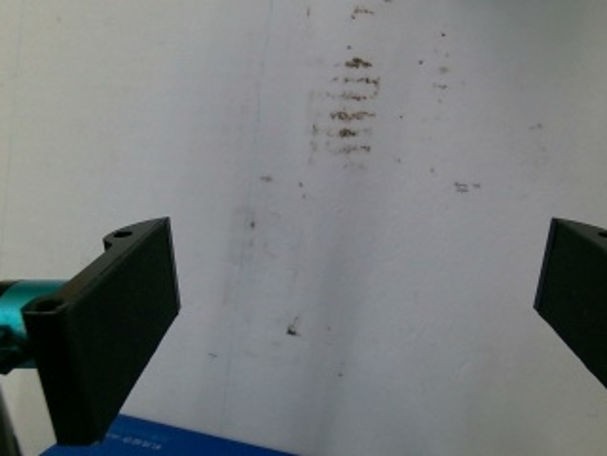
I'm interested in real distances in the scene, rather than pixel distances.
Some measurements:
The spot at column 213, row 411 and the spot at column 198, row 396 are 1.5 cm apart.
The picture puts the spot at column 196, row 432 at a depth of 28.2 cm.
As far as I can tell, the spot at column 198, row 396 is 28.2 cm from the camera.
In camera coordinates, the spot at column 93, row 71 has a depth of 28.7 cm.
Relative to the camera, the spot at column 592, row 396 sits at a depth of 24.6 cm.
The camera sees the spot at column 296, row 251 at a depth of 27.0 cm.
